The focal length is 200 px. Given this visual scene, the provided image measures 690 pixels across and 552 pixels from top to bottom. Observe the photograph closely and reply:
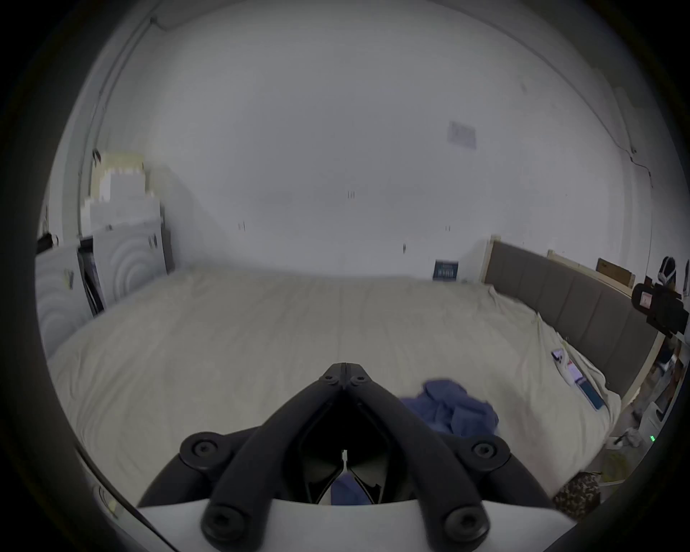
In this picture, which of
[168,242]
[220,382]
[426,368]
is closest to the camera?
[220,382]

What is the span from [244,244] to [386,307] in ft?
3.00

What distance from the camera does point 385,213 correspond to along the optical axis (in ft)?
3.62

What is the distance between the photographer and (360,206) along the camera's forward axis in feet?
3.57

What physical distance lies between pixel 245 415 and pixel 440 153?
4.694 feet

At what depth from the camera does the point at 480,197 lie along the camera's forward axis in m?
1.07

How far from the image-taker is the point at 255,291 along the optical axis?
2.746 feet

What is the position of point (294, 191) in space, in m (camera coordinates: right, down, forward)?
(-0.284, -0.477, 1.052)

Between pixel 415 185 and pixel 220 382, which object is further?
pixel 415 185

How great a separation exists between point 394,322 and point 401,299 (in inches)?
8.21

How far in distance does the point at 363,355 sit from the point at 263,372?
26.0cm

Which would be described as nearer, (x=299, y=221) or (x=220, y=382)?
(x=220, y=382)

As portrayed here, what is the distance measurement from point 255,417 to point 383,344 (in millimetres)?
393

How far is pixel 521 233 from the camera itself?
3.724 ft

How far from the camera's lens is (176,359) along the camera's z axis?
0.39m

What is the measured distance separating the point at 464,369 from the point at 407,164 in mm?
1050

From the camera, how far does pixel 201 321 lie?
1.846 ft

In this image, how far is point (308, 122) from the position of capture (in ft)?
3.02

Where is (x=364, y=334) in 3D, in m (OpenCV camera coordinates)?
(0.059, 0.178, 0.613)

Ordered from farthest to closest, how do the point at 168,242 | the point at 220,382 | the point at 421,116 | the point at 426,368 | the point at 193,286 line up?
1. the point at 168,242
2. the point at 421,116
3. the point at 193,286
4. the point at 426,368
5. the point at 220,382

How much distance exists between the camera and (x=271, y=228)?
1114mm

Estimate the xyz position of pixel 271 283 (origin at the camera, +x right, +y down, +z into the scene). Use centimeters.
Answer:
(-35.7, 3.2, 94.6)
